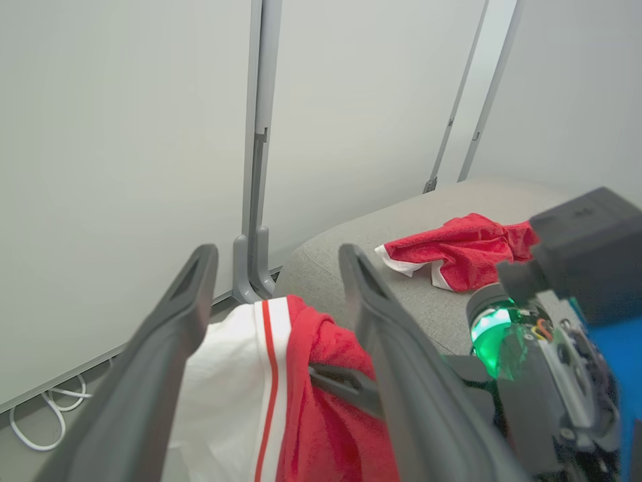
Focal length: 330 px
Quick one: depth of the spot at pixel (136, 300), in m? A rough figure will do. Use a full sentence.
From where the picture was taken, the spot at pixel (136, 300) is about 0.63 metres away.
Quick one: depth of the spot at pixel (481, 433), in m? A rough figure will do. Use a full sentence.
From where the picture was taken, the spot at pixel (481, 433) is about 0.05 metres away.
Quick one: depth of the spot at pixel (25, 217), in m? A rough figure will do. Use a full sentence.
From where the picture was taken, the spot at pixel (25, 217) is about 0.42 metres away.
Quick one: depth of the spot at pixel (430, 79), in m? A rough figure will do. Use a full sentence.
From where the picture was taken, the spot at pixel (430, 79) is about 1.21 metres away.
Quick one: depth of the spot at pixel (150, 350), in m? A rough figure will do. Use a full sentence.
From where the picture was taken, the spot at pixel (150, 350) is about 0.07 metres away.
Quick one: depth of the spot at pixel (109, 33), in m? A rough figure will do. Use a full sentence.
From where the picture was taken, the spot at pixel (109, 33) is about 0.42 metres away.
